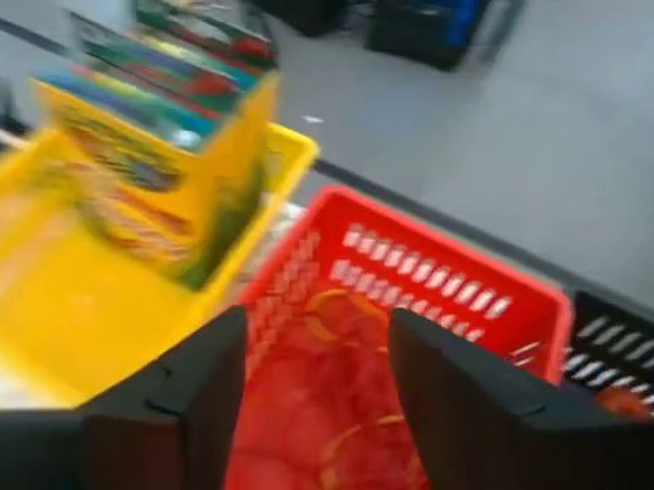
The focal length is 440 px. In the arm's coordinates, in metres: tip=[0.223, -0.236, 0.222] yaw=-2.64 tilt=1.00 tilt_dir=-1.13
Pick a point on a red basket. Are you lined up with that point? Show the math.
Red basket: at (360, 354)
Where the gripper would land if lowered straight down: (289, 429)
Gap right in the picture ≈ 0.034 m
Gap up in the picture ≈ 0.036 m
Picture right, in the arm's axes = (cos(yaw), sin(yaw)) = (cos(-2.64), sin(-2.64)) = (-0.877, -0.481)
Picture up, in the arm's axes = (-sin(yaw), cos(yaw)) = (0.481, -0.877)
Move = gap right * picture right + gap up * picture up = 0.034 * (-0.877, -0.481) + 0.036 * (0.481, -0.877) = (-0.013, -0.048) m
Goal = tip + move = (0.223, -0.236) + (-0.013, -0.048) = (0.210, -0.284) m
Length of the move = sqrt((-0.013)^2 + (-0.048)^2) = 0.050 m
Lined up (within 0.02 m)? 0.050 >= 0.02, so no
